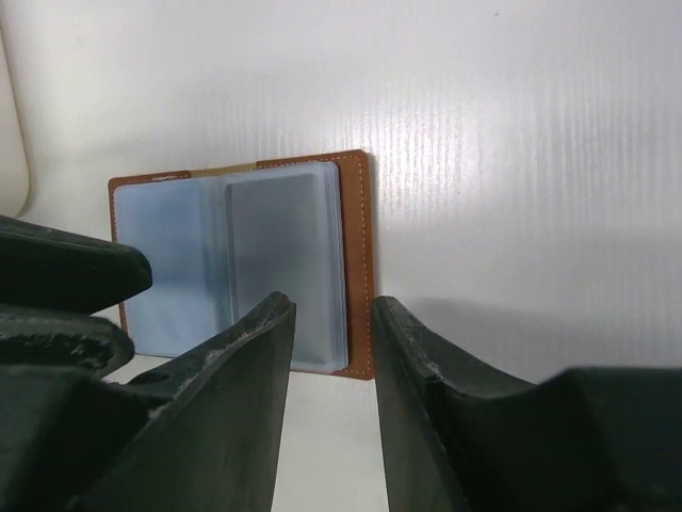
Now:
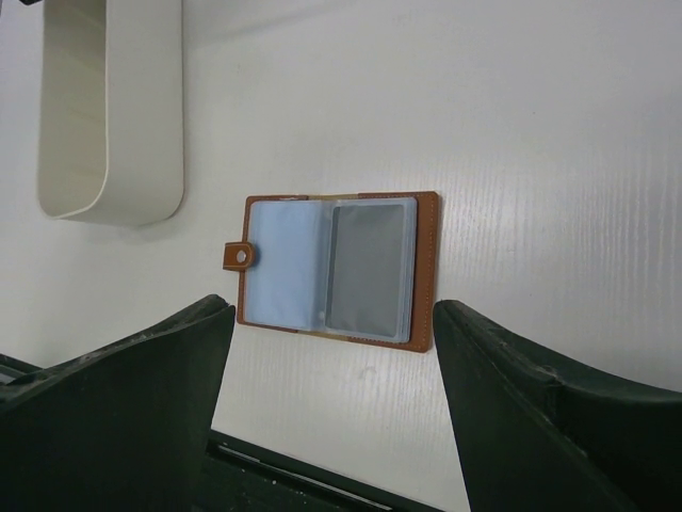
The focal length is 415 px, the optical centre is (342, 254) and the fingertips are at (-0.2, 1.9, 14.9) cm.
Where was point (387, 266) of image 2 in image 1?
[306, 262]
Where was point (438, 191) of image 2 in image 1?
[367, 148]
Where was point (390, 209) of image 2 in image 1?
[301, 181]
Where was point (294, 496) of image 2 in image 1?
out of view
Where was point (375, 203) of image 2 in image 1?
[280, 174]
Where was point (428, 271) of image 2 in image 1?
[364, 264]
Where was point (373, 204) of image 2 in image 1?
[277, 176]
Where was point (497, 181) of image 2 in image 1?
[449, 126]
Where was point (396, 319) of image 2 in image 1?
[328, 337]
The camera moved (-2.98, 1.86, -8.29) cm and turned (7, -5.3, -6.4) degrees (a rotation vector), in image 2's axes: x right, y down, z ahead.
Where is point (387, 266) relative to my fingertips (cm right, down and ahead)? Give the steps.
In image 1: (306, 262)
Lens distortion: small
Without the rotation = (306, 262) rotated by (-7, 5.3, 6.4) degrees = (341, 311)
Parallax in x = 341 − 387 = -46 px
Pixels from centre = 341 − 342 = -1 px
Depth = (focal length × move right − pixels from centre × move ahead) ÷ parallax = (415 × (-2.98) − (-1) × (-8.29)) ÷ (-46) = (-1236.7 − 8.29) ÷ (-46) = -1244.99 ÷ (-46) = 27.1 cm
Right of the camera = (x − centre x) × depth ÷ focal length = (387 − 342) × 27.1 ÷ 415 = 2.9 cm
Down from the camera = (y − centre y) × depth ÷ focal length = (266 − 254) × 27.1 ÷ 415 = 0.8 cm
From the fingertips = (right, down, depth) − fingertips = (2.9, 0.8, 27.1) − (-0.2, 1.9, 14.9) = (3.1, -1.1, 12.2) cm
Between the fingers? no
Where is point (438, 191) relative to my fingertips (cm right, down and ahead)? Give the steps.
In image 1: (367, 148)
Lens distortion: small
Without the rotation = (367, 148) rotated by (-7, 5.3, 6.4) degrees = (414, 205)
Parallax in x = 414 − 438 = -24 px
Pixels from centre = 414 − 342 = 72 px
Depth = (focal length × move right − pixels from centre × move ahead) ÷ parallax = (415 × (-2.98) − 72 × (-8.29)) ÷ (-24) = (-1236.7 − (-596.88)) ÷ (-24) = -639.82 ÷ (-24) = 26.7 cm
Right of the camera = (x − centre x) × depth ÷ focal length = (438 − 342) × 26.7 ÷ 415 = 6.2 cm
Down from the camera = (y − centre y) × depth ÷ focal length = (191 − 254) × 26.7 ÷ 415 = -4.1 cm
From the fingertips = (right, down, depth) − fingertips = (6.2, -4.1, 26.7) − (-0.2, 1.9, 14.9) = (6.4, -6.0, 11.8) cm
Between the fingers? no
